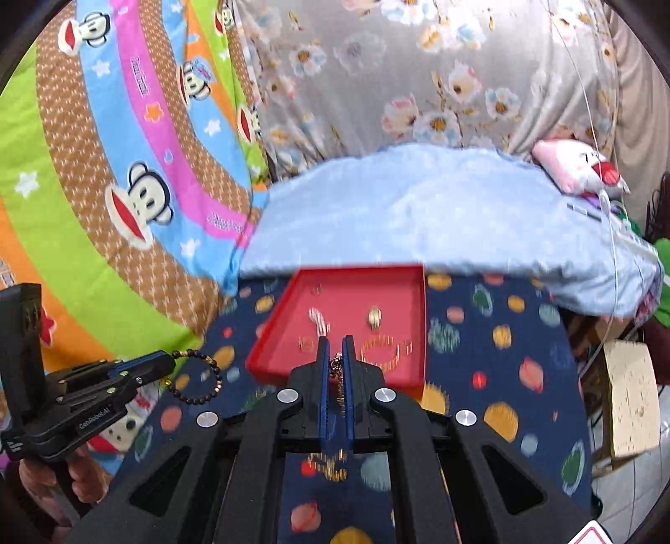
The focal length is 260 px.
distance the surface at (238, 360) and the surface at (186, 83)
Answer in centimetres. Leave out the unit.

95.4

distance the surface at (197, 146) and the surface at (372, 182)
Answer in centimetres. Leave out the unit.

63.4

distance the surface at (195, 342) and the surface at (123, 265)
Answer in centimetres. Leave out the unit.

23.4

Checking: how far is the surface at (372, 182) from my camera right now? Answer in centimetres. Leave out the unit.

89.5

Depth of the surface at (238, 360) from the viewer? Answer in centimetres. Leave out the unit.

41.4

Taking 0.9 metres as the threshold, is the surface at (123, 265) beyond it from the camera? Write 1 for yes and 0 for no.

0

